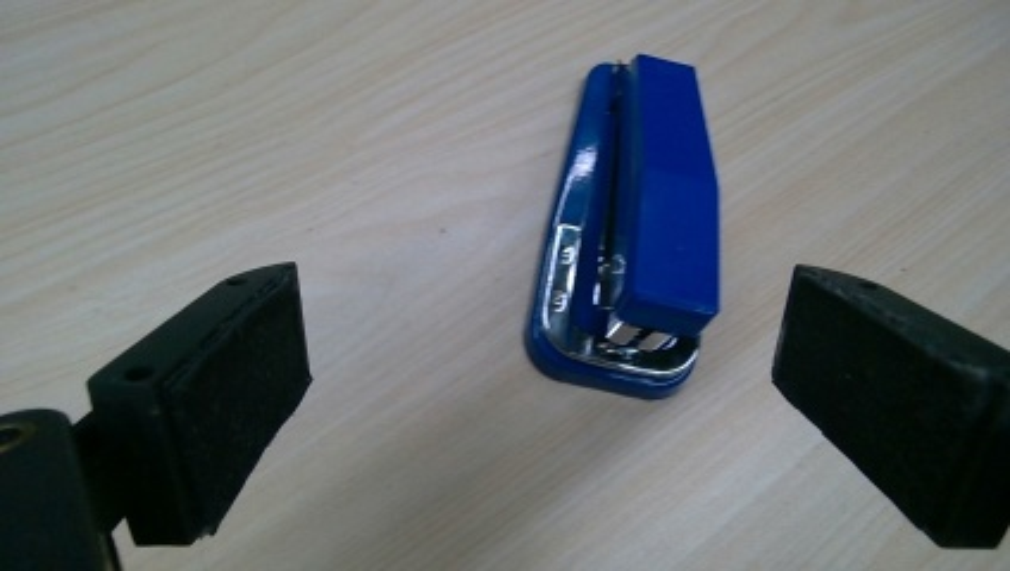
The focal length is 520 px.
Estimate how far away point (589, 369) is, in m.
0.17
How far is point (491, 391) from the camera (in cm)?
17.1
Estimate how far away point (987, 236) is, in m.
0.22
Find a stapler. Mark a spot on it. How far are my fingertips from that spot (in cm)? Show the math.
Where the fingertips would meet: pixel (551, 315), depth ≈ 11.2 cm
Stapler: pixel (625, 298), depth ≈ 13.0 cm
Forward = object depth - fingertip depth = 13.0 - 11.2 = 1.8 cm
Right of the fingertips ≈ 2.0 cm
Down from the fingertips ≈ -0.3 cm
Total distance = √(forward² + right² + down²) = √(1.8² + 2.0² + (-0.3)²) = 2.7 cm
